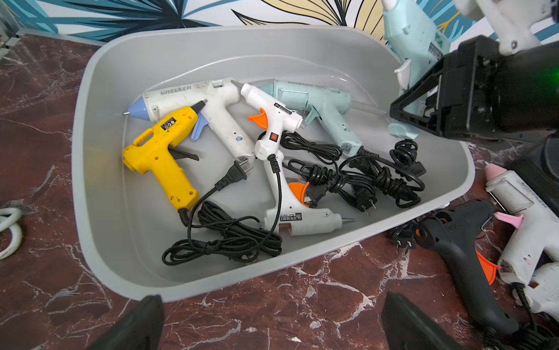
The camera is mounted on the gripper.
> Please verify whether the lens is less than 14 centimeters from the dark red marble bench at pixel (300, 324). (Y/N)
N
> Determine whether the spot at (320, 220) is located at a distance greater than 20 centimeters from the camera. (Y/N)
Y
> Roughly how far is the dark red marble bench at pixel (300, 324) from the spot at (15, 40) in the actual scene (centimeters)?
63.7 centimeters
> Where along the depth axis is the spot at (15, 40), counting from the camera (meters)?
0.394 meters
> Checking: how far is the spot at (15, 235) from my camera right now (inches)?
9.5 inches
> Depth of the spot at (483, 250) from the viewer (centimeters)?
36.5 centimeters
